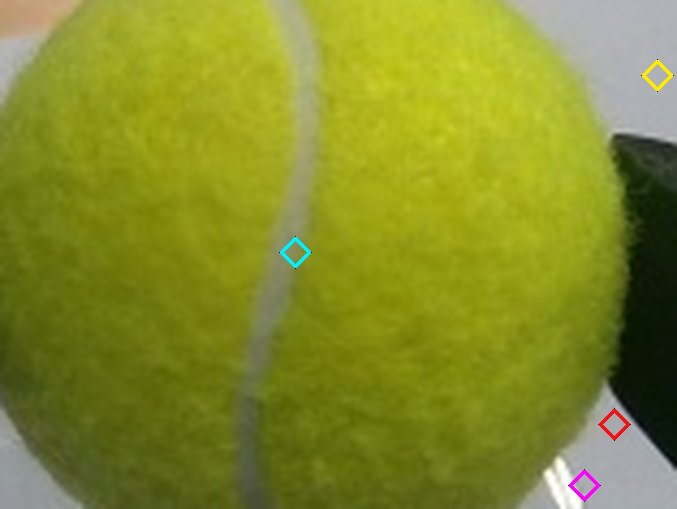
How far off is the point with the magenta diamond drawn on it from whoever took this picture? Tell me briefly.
It's roughly 9.9 inches from the lens.
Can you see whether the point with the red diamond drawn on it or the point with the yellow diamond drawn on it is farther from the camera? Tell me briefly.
The farther one is the point with the yellow diamond drawn on it.
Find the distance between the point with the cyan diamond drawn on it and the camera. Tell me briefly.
Depth: 2.9 inches.
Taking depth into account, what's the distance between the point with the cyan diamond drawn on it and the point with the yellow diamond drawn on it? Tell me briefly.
Looks like 12.3 inches.
